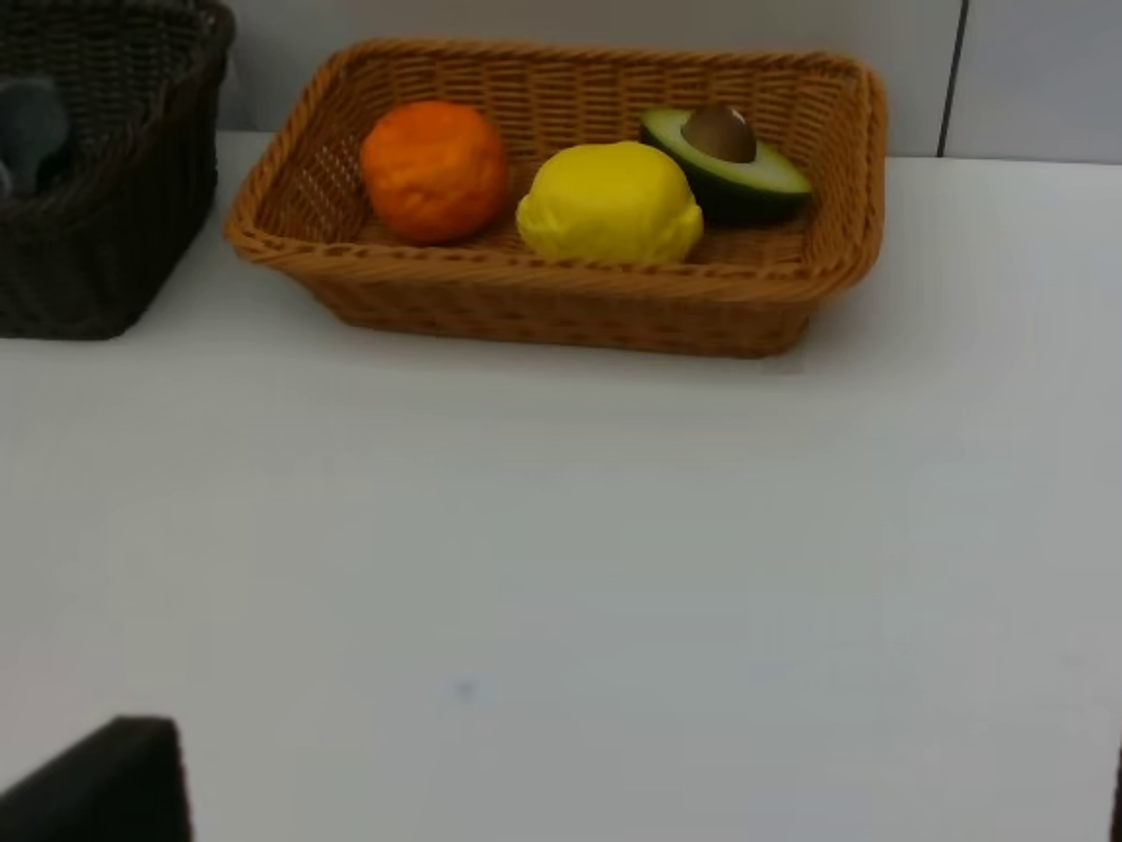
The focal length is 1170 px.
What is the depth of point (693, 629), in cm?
45.0
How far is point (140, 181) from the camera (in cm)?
54.8
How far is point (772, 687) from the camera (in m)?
0.430
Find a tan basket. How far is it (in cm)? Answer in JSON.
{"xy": [566, 310], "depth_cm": 53.3}
